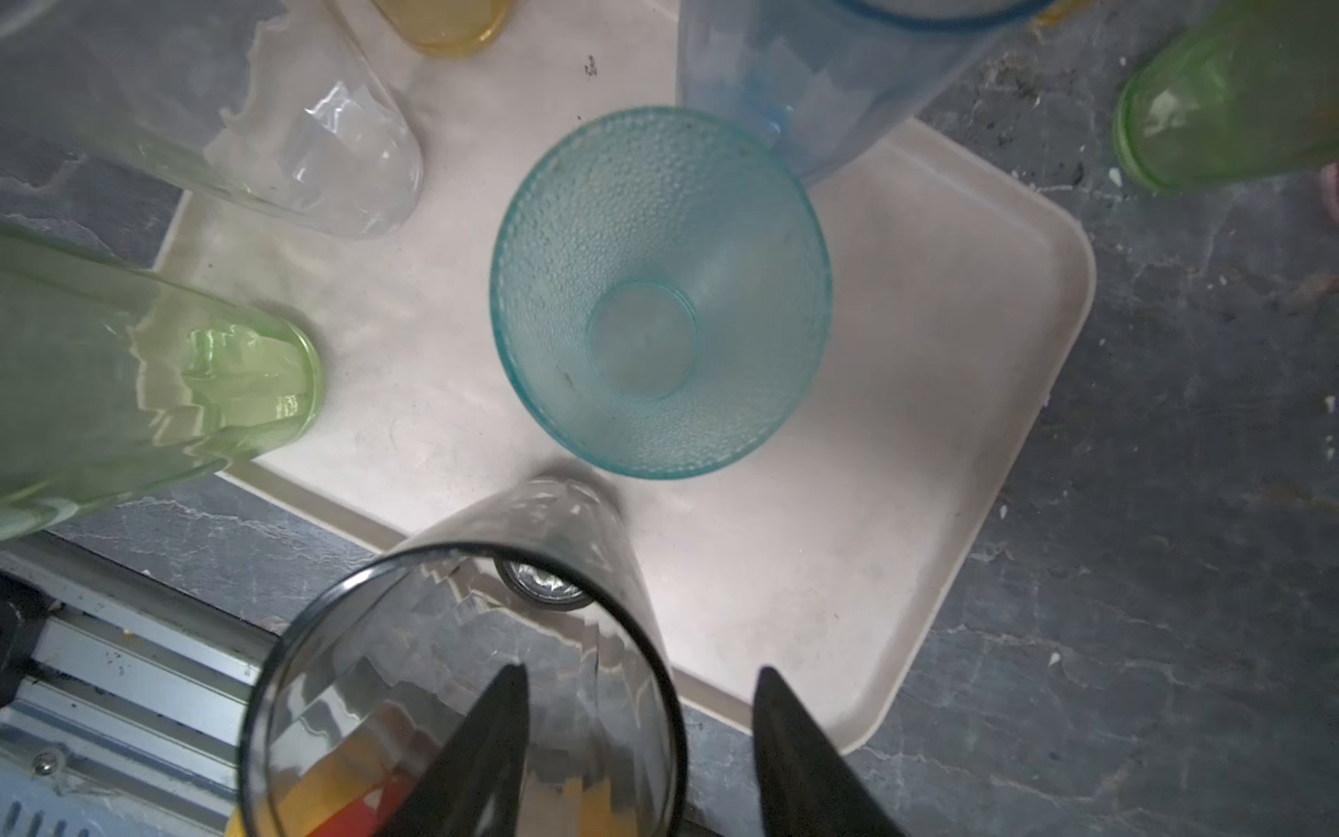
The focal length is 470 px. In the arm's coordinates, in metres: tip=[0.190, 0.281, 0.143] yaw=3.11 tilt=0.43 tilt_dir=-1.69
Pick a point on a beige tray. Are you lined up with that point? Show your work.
Beige tray: pixel (802, 553)
Spot straight below the gripper: (648, 687)
Gap right in the image ~ 0.082 m
Gap up in the image ~ -0.015 m, after correcting for the viewing angle (in raw pixels, the point is above the landing spot)
Image right, in the arm's axes = (cos(yaw), sin(yaw)) = (cos(3.11), sin(3.11)) = (-1.000, 0.032)
Image up, in the arm's axes = (-sin(yaw), cos(yaw)) = (-0.032, -1.000)
Move = gap right * image right + gap up * image up = 0.082 * (-1.000, 0.032) + (-0.015) * (-0.032, -1.000) = (-0.082, 0.018) m
Goal = tip + move = (0.190, 0.281) + (-0.082, 0.018) = (0.108, 0.299) m
Length of the move = sqrt((-0.082)**2 + 0.018**2) = 0.084 m
Lined up (within 0.02 m)? 0.084 >= 0.02, so no
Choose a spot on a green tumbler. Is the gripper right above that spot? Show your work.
Green tumbler: pixel (155, 381)
Spot straight below the gripper: (648, 687)
Gap right in the image ~ -0.142 m
Gap up in the image ~ 0.059 m
Image right, in the arm's axes = (cos(yaw), sin(yaw)) = (cos(3.11), sin(3.11)) = (-1.000, 0.032)
Image up, in the arm's axes = (-sin(yaw), cos(yaw)) = (-0.032, -1.000)
Move = gap right * image right + gap up * image up = -0.142 * (-1.000, 0.032) + 0.059 * (-0.032, -1.000) = (0.140, -0.064) m
Goal = tip + move = (0.190, 0.281) + (0.140, -0.064) = (0.330, 0.217) m
Length of the move = sqrt(0.140**2 + (-0.064)**2) = 0.154 m
Lined up (within 0.02 m)? 0.154 >= 0.02, so no
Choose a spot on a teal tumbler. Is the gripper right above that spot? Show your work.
Teal tumbler: pixel (662, 294)
Spot straight below the gripper: (648, 687)
Gap right in the image ~ 0.010 m
Gap up in the image ~ 0.100 m
Image right, in the arm's axes = (cos(yaw), sin(yaw)) = (cos(3.11), sin(3.11)) = (-1.000, 0.032)
Image up, in the arm's axes = (-sin(yaw), cos(yaw)) = (-0.032, -1.000)
Move = gap right * image right + gap up * image up = 0.010 * (-1.000, 0.032) + 0.100 * (-0.032, -1.000) = (-0.013, -0.100) m
Goal = tip + move = (0.190, 0.281) + (-0.013, -0.100) = (0.177, 0.181) m
Length of the move = sqrt((-0.013)**2 + (-0.100)**2) = 0.101 m
Lined up (within 0.02 m)? 0.101 >= 0.02, so no
